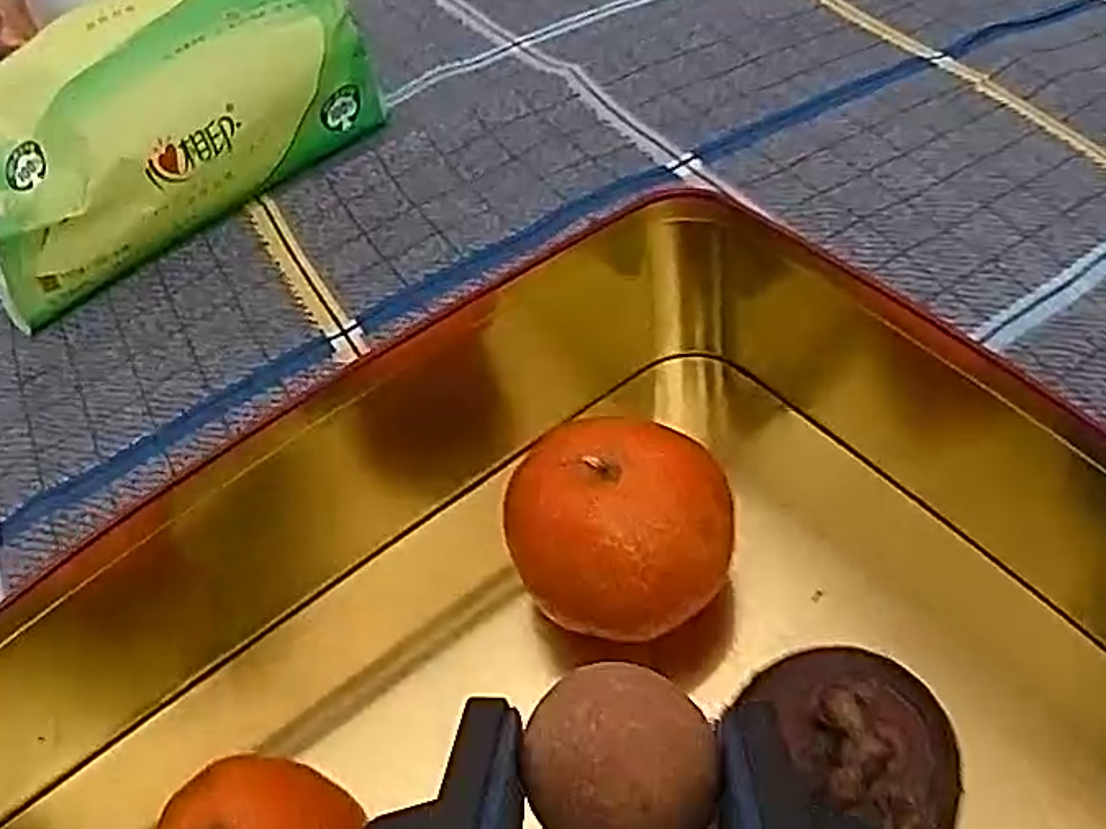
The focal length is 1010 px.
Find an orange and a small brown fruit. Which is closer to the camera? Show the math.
Orange: at (620, 510), depth: about 16.8 cm
Small brown fruit: at (620, 747), depth: about 10.9 cm
Compare the depths: 10.9 < 16.8
Closer: small brown fruit
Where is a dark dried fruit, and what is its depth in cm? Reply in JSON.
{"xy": [865, 733], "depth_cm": 14.5}
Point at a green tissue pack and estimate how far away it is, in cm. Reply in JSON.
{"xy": [218, 74], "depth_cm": 26.1}
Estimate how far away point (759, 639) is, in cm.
18.7
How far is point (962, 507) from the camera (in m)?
0.188
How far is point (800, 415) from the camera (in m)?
0.216
